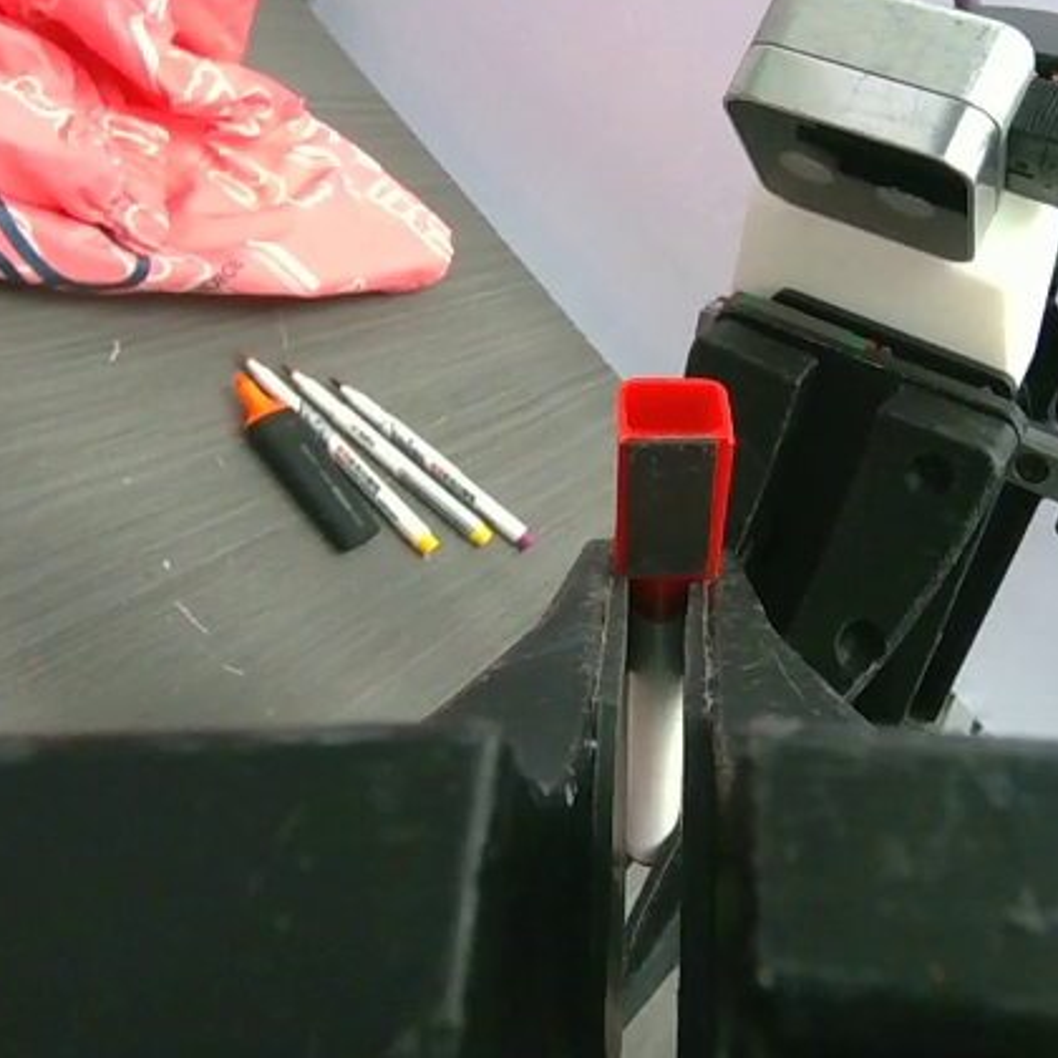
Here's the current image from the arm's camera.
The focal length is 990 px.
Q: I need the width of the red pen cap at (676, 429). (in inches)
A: 0.5
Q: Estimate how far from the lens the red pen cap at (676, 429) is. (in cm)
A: 11.4
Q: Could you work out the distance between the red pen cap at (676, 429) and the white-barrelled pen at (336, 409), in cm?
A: 41.5
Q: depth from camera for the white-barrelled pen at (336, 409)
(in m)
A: 0.493
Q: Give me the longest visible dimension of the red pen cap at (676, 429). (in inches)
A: 1.0
